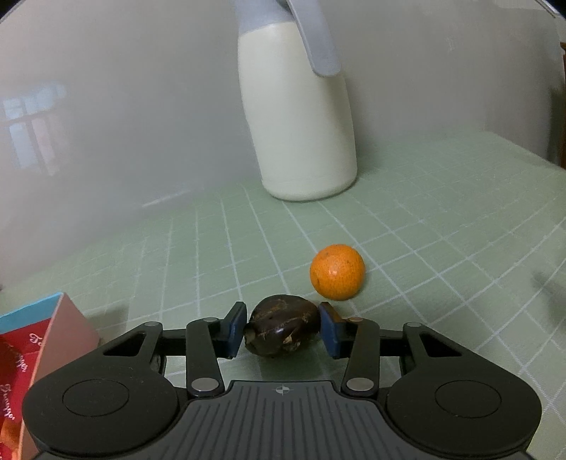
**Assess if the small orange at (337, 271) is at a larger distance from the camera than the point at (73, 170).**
no

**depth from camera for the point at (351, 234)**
24.0 cm

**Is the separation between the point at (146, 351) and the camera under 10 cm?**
yes

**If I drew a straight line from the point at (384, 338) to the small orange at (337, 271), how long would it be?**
7.5 cm

